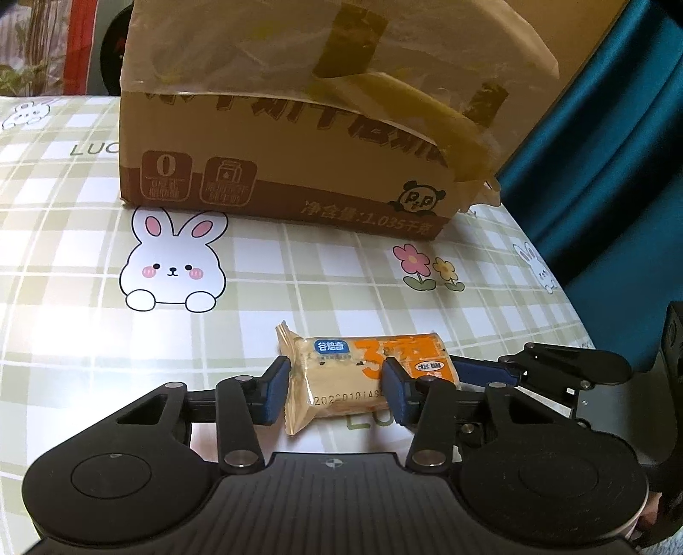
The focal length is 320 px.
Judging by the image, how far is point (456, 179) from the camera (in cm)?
24.2

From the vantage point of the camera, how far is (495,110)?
188 millimetres

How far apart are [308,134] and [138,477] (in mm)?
192

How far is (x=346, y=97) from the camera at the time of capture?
0.164 meters

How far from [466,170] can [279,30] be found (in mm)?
178

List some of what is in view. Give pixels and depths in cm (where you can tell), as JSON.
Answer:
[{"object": "teal curtain", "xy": [618, 149]}, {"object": "brown cardboard box", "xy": [290, 141], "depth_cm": 18.3}, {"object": "rabbit-print tablecloth", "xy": [86, 238], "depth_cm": 16.3}]

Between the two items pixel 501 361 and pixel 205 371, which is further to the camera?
pixel 501 361

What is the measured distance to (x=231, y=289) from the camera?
0.193m

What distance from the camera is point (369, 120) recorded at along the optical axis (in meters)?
0.181

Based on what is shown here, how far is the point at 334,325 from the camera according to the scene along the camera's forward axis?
210 mm

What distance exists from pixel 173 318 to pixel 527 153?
0.675 metres

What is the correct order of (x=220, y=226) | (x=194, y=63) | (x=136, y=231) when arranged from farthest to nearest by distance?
1. (x=220, y=226)
2. (x=136, y=231)
3. (x=194, y=63)

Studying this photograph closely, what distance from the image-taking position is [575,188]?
0.481 metres

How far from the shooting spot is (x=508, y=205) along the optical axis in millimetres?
607

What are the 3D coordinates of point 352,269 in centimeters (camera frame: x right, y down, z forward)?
(1.1, -1.7, 24.7)

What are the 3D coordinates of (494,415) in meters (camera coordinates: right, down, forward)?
(0.042, 0.034, 0.074)

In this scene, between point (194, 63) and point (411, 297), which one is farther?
point (411, 297)

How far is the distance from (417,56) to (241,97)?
10.4 cm
